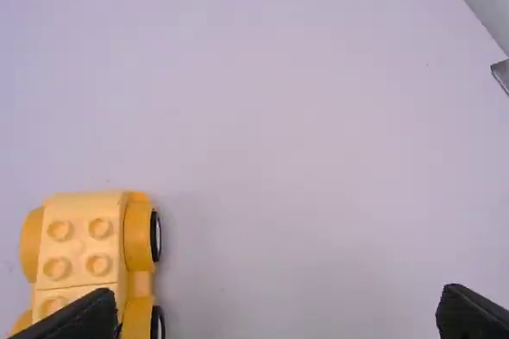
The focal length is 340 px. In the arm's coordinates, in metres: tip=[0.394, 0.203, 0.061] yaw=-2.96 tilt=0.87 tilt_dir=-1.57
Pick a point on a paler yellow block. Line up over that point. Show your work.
Paler yellow block: at (84, 242)
Where the gripper would land: (243, 314)
Offset right in the picture ≈ -0.074 m
Offset up in the picture ≈ 0.028 m
Picture right, in the arm's axes = (cos(yaw), sin(yaw)) = (cos(-2.96), sin(-2.96)) = (-0.984, -0.181)
Picture up, in the arm's axes = (-sin(yaw), cos(yaw)) = (0.181, -0.984)
Move = offset right × picture right + offset up × picture up = -0.074 × (-0.984, -0.181) + 0.028 × (0.181, -0.984) = (0.078, -0.014) m
Goal = tip + move = (0.394, 0.203) + (0.078, -0.014) = (0.472, 0.189) m
Distance to move = √(0.078² + (-0.014)²) = 0.079 m
Lined up to begin with (within 0.02 m)? 0.079 ≥ 0.02, so no
